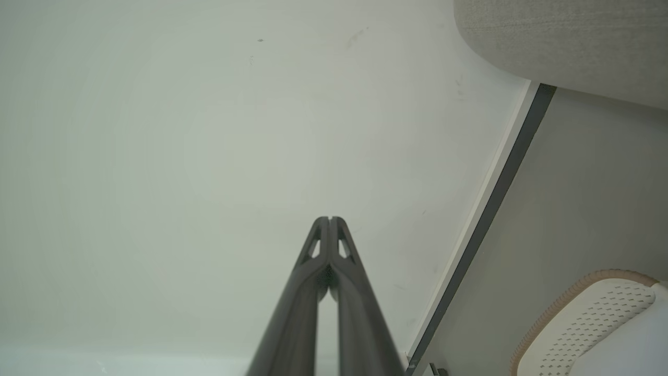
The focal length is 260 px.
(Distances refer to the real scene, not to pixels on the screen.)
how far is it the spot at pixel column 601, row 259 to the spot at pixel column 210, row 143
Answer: 758 mm
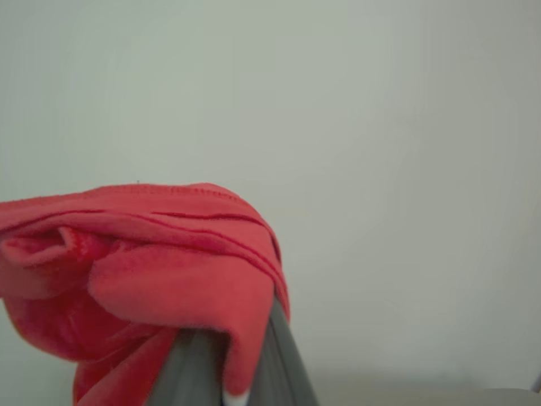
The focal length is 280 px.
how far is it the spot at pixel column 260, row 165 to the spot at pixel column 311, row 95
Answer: 139 mm
